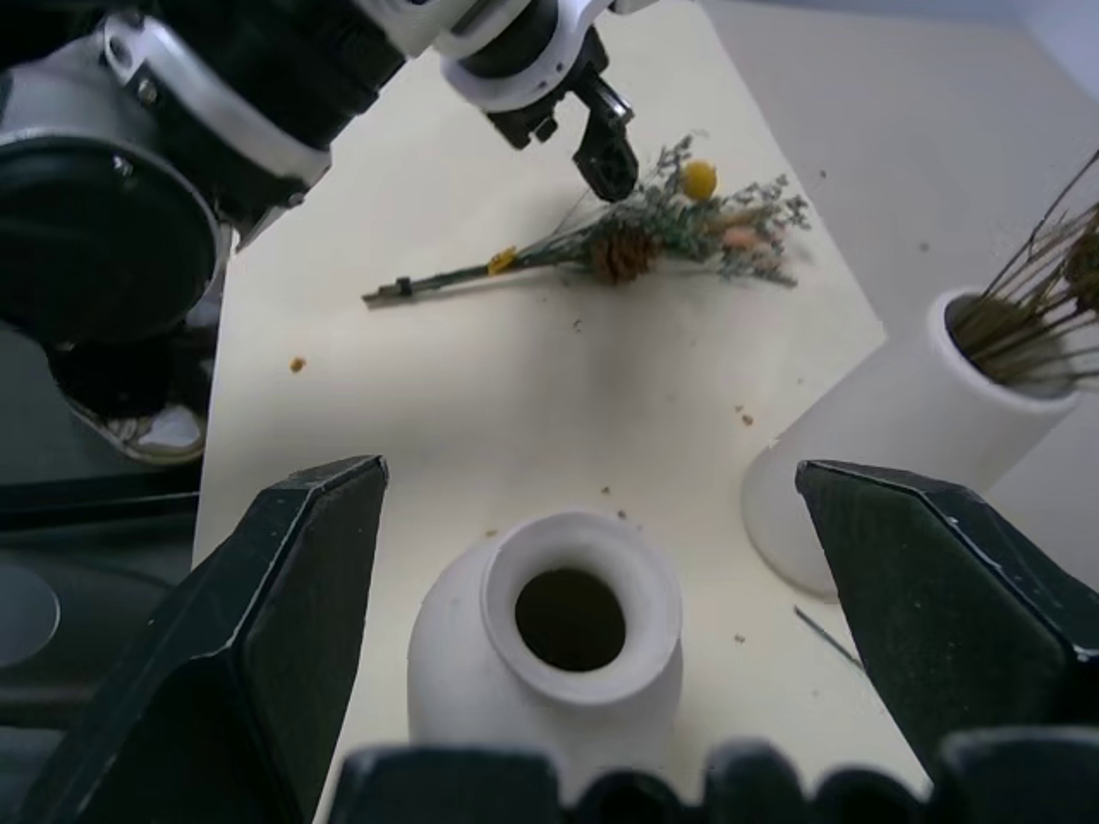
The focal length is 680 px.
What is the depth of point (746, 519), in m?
0.326
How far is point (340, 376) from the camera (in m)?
0.339
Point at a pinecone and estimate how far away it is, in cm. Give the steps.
Pixel: (624, 253)
Endpoints: (597, 272), (650, 234)
Size in the image = sqrt((650 - 597)**2 + (272 - 234)**2) = 65 px
Physical size ~ 3.7 cm
Distance from the camera = focal length * physical size / size in the image = 680 * 3.7 / 65 = 38.7 cm
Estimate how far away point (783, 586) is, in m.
0.315
